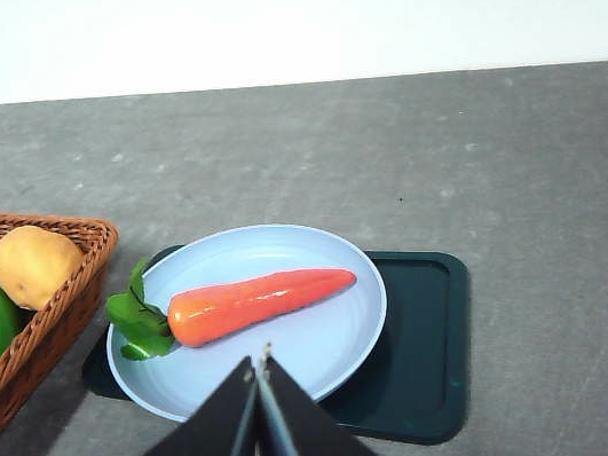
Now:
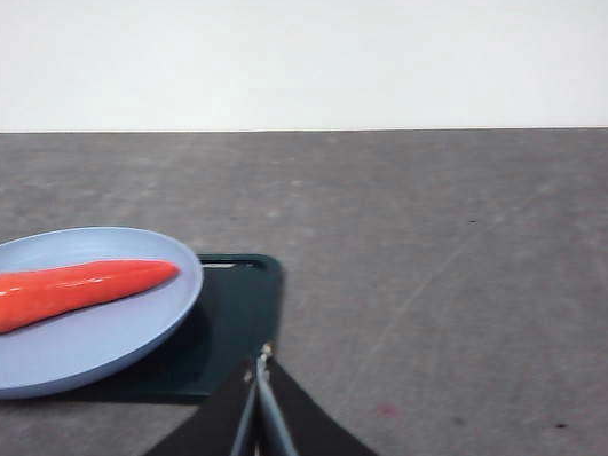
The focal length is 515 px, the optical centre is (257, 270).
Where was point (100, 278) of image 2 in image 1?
[282, 292]
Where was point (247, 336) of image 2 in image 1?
[438, 361]
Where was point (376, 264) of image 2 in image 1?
[579, 264]
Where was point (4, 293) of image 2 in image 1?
[198, 314]
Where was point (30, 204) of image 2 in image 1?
[194, 184]
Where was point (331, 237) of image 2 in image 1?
[520, 226]
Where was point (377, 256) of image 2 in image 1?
[580, 253]
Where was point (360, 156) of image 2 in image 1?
[545, 104]
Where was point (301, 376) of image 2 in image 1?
[502, 413]
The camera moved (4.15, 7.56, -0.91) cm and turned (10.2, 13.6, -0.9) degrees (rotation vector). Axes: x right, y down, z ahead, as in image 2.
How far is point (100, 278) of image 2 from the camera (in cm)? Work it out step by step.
Match in image 1: (282, 292)
Lens distortion: small
Corrected for the turn = (282, 292) rotated by (-10.2, -13.6, 0.9) degrees = (156, 387)
Disparity in y = 387 - 278 = 109 px
Pixels from centre = 387 - 270 = 117 px
Depth = (focal length × move down - pixels from centre × move ahead) / disparity = (515 × 7.56 - 117 × (-0.91)) / 109 = (3893.4 - (-106.47)) / 109 = 3999.87 / 109 = 36.7 cm
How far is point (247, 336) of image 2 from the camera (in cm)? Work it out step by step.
Match in image 1: (438, 361)
Lens distortion: small
Corrected for the turn = (438, 361) rotated by (-10.2, -13.6, 0.9) degrees = (312, 454)
Disparity in y = 454 - 336 = 118 px
Pixels from centre = 454 - 270 = 184 px
Depth = (focal length × move down - pixels from centre × move ahead) / disparity = (515 × 7.56 - 184 × (-0.91)) / 118 = (3893.4 - (-167.44)) / 118 = 4060.84 / 118 = 34.4 cm
